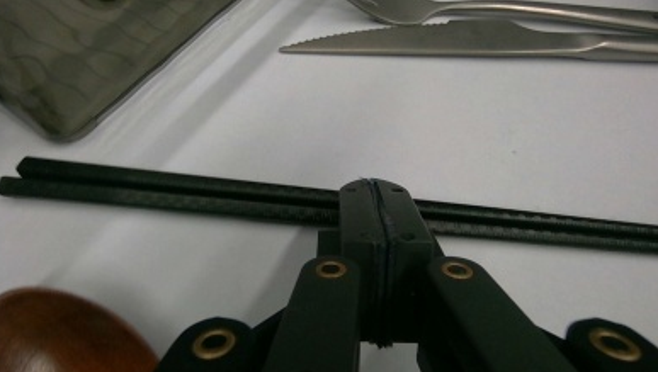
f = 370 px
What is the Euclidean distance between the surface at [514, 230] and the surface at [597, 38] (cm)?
9.6 cm
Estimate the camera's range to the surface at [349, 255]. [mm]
75 mm
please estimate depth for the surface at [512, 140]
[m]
0.132 m
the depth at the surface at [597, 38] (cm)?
14.7 cm
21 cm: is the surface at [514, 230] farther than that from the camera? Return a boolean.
false
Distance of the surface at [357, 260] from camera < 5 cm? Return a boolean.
false
